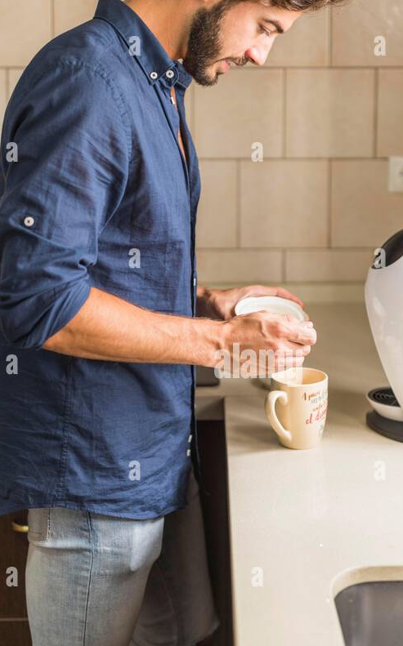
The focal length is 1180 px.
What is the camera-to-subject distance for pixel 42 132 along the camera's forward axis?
4.28 feet

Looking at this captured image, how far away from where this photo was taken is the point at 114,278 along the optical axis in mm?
1440

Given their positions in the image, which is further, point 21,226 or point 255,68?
point 255,68

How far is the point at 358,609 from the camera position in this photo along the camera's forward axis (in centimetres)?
124

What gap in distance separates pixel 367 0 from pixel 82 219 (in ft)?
4.09

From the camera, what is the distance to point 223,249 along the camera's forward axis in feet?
7.98

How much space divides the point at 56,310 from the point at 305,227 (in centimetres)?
122

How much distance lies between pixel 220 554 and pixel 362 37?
1084mm

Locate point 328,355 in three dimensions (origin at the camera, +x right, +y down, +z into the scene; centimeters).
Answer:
(22, 6, 207)

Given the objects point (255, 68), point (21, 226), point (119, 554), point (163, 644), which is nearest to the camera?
point (21, 226)

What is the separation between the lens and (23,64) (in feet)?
7.75

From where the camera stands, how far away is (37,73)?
136 centimetres

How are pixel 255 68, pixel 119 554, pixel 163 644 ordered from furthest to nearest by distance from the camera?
pixel 255 68 → pixel 163 644 → pixel 119 554

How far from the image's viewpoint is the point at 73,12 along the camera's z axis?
2.35 m

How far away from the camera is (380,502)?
140 centimetres

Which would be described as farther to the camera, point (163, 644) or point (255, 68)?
point (255, 68)

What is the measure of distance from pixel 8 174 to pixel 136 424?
1.14ft

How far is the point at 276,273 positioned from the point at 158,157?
1039mm

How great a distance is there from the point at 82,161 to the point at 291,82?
1.17m

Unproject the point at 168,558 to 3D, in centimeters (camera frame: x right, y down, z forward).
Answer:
(-5, 35, 175)

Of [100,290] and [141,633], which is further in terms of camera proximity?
[141,633]

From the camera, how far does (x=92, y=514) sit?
149 cm

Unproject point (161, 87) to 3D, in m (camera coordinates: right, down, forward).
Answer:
(-0.05, -0.29, 1.49)
